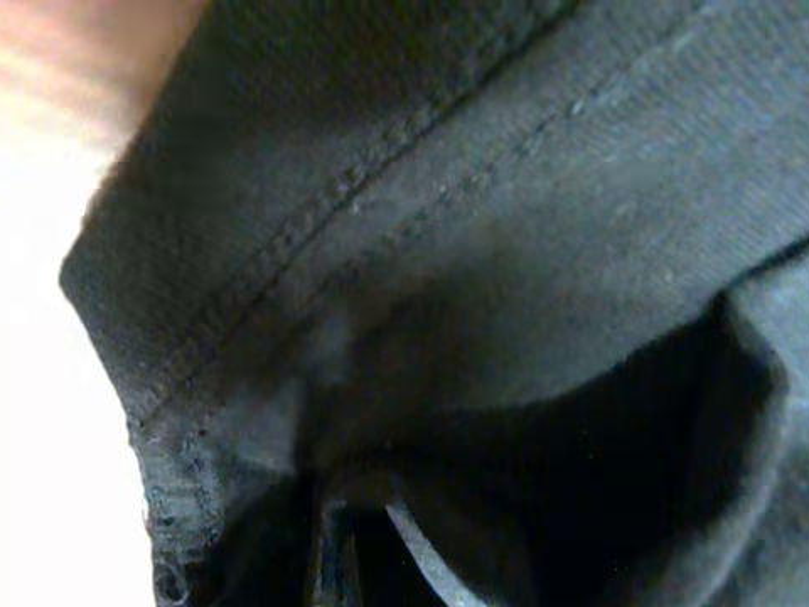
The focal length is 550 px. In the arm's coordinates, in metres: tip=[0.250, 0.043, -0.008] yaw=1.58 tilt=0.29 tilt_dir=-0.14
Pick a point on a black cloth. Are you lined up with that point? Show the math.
Black cloth: pixel (466, 277)
Going straight down, the gripper lands at: (333, 459)
Offset right in the picture ≈ 0.019 m
Offset up in the picture ≈ 0.036 m
Picture right, in the arm's axes = (cos(yaw), sin(yaw)) = (cos(1.58), sin(1.58)) = (-0.009, 1.000)
Picture up, in the arm's axes = (-sin(yaw), cos(yaw)) = (-1.000, -0.009)
Move = offset right × picture right + offset up × picture up = 0.019 × (-0.009, 1.000) + 0.036 × (-1.000, -0.009) = (-0.036, 0.019) m
New position = tip + move = (0.250, 0.043) + (-0.036, 0.019) = (0.214, 0.062) m
Length of the move = √((-0.036)² + 0.019²) = 0.041 m
Lined up (within 0.02 m)? 0.041 ≥ 0.02, so no
